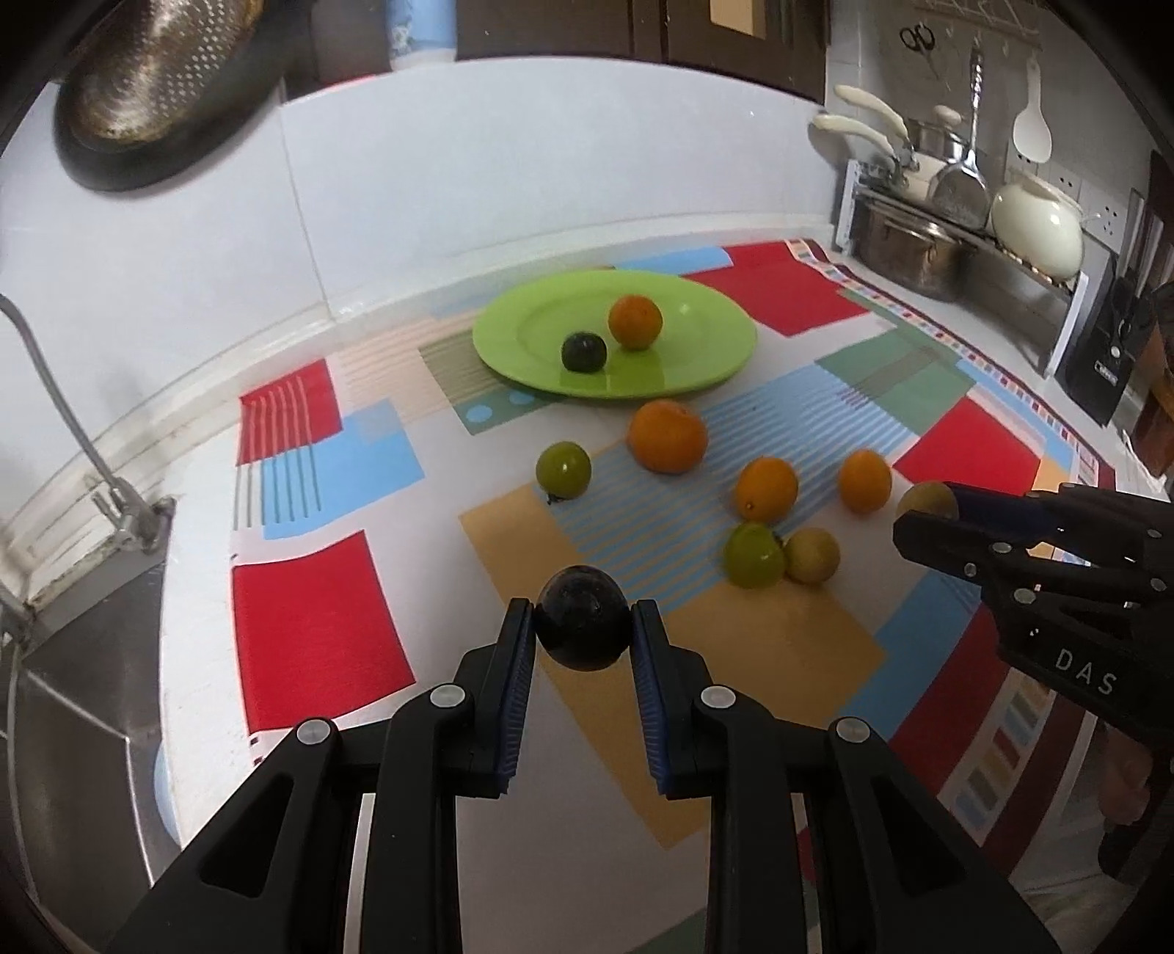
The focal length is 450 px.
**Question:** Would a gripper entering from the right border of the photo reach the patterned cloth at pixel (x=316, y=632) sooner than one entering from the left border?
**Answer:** no

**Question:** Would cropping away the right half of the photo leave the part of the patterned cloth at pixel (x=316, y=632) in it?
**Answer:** yes

